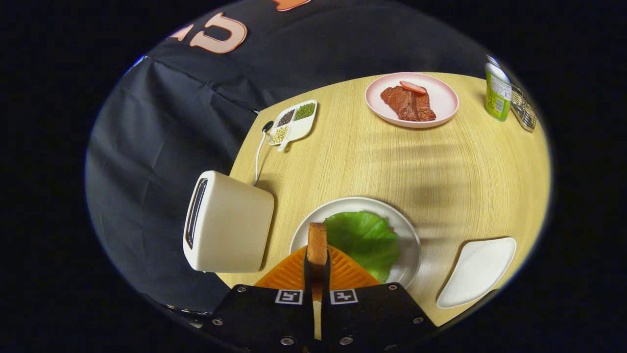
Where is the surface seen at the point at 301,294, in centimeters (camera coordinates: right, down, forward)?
(-0.9, 6.5, 6.3)

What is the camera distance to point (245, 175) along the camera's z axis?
0.493 m

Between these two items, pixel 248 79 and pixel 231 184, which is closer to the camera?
pixel 231 184

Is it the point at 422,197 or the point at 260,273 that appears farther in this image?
the point at 260,273

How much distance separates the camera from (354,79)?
0.411 metres

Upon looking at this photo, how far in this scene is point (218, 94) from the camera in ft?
2.227

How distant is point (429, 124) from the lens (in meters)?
0.206

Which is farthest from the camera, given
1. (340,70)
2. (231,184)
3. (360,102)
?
(340,70)

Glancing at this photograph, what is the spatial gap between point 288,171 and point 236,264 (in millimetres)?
266

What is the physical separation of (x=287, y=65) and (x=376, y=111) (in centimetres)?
54.3

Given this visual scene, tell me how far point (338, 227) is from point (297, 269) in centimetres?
14.1

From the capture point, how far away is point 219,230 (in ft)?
0.739

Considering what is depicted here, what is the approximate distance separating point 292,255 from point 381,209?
0.147 m

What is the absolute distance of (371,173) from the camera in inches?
10.44

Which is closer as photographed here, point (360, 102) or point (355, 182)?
point (355, 182)

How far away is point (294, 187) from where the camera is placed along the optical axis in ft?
1.147

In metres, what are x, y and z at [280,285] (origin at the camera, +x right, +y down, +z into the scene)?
(-0.023, 0.071, 0.077)

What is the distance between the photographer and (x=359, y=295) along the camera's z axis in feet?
0.201

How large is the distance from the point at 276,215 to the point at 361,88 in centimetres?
45.0

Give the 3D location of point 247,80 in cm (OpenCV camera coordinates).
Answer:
(-41.6, -68.4, 68.2)

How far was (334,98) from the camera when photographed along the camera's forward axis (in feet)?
1.360

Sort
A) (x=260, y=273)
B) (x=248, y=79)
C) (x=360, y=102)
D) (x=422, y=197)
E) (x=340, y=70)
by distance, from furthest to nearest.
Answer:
(x=248, y=79), (x=340, y=70), (x=360, y=102), (x=260, y=273), (x=422, y=197)

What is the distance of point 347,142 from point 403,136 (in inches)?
4.62
